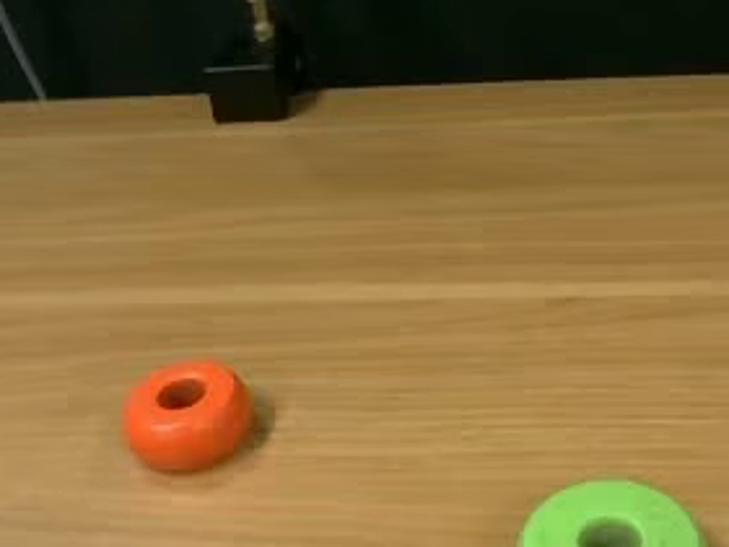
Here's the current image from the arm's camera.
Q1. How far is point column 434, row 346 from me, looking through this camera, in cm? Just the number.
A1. 39.2

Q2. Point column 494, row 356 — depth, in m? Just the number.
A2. 0.381

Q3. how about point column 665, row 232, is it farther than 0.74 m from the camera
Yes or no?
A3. no

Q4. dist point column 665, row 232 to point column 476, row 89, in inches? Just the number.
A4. 7.9

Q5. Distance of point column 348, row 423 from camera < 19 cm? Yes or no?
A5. no

